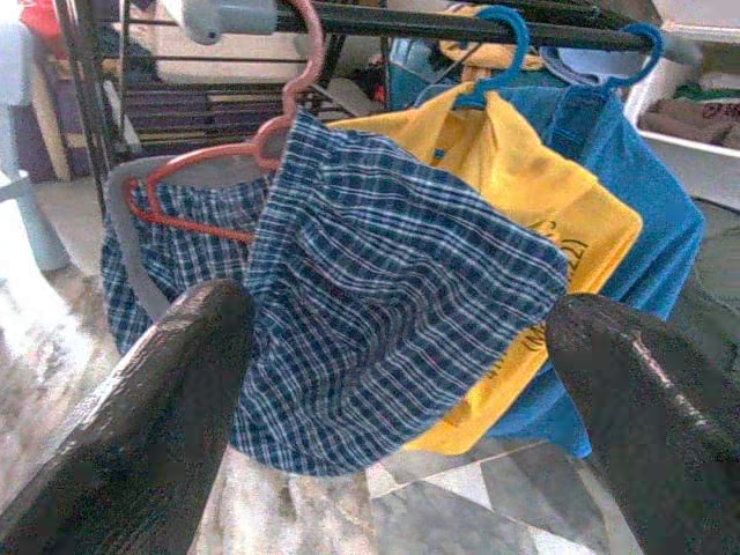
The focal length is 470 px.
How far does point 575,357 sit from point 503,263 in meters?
0.223

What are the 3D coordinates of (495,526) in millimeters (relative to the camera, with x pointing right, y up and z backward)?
(231, -473, -863)

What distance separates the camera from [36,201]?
1151 mm

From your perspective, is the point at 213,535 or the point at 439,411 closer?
the point at 439,411

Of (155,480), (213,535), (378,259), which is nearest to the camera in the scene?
(155,480)

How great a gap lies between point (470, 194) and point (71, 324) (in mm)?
1166

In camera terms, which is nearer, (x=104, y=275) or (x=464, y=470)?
(x=104, y=275)

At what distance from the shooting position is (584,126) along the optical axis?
52.4 centimetres

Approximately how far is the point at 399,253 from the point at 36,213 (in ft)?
3.947

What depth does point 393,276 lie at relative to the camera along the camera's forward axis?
335 millimetres

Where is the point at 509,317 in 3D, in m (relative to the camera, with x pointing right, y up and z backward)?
(0.095, -0.029, -0.320)

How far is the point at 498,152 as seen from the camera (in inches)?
15.71

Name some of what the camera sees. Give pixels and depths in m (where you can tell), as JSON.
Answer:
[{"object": "pink hanger", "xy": [278, 128]}, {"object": "plaid garment", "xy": [383, 335], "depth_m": 0.375}]

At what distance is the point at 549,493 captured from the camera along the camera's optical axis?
0.937 meters

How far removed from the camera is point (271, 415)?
0.429 m

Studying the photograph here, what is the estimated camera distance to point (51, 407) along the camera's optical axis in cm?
94.2

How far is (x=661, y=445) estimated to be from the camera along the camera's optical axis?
2.59 inches

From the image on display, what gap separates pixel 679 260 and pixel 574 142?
201mm
